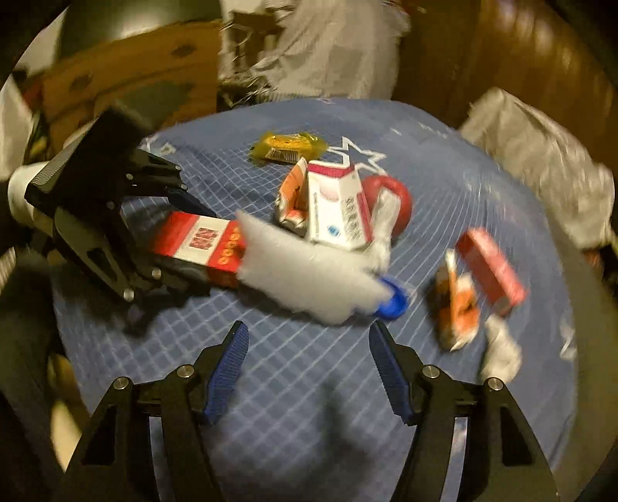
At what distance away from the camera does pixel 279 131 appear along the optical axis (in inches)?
15.48

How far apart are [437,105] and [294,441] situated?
2.632 metres

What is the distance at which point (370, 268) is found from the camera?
193 millimetres

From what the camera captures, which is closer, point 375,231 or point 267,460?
point 267,460

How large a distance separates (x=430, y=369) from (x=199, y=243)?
0.585 ft

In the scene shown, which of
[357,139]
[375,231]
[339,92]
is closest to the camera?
[375,231]

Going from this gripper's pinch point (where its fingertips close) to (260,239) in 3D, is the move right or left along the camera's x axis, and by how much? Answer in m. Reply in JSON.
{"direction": "left", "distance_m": 0.034}

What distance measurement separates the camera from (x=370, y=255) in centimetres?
20.1

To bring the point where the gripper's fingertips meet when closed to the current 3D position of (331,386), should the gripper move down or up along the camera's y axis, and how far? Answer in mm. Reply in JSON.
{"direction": "down", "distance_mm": 54}

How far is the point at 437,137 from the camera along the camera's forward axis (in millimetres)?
632

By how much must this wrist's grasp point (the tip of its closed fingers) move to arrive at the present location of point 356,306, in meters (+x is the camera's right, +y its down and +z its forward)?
(0.034, -0.007, 0.043)

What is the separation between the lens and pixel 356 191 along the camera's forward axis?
0.236 meters

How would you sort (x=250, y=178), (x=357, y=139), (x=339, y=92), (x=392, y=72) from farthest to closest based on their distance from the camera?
(x=392, y=72)
(x=339, y=92)
(x=357, y=139)
(x=250, y=178)

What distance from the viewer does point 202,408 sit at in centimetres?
6.1

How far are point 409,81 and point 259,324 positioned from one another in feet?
8.622

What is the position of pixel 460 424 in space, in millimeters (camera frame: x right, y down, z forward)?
(136, 144, 147)

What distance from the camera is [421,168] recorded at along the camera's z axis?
0.423 metres

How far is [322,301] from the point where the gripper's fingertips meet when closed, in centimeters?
4.5

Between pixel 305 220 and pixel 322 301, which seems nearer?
pixel 322 301

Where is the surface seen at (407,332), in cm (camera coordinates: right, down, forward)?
(8.7, 5.9, 19.5)

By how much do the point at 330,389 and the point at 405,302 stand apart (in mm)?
104

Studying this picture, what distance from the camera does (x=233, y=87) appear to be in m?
0.874

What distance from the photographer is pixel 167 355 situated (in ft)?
0.497

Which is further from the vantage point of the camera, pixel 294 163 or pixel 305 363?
pixel 294 163

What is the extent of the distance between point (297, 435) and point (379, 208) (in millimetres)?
205

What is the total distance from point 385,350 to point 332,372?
8.7 centimetres

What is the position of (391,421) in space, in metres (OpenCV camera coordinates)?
(0.064, 0.122, 0.151)
